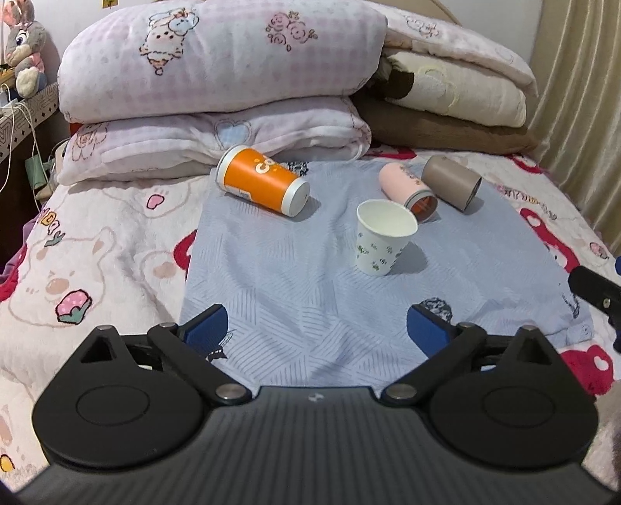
If the pink cup at (402, 186) were exchanged with the orange cup at (244, 172), would the pink cup at (402, 186) have to travel rightward in the camera's view?
A: no
B: yes
Answer: A
From the camera's angle, does the orange cup at (244, 172) head right if it's pushed away from the pink cup at (402, 186)?
A: no
B: yes
Answer: A
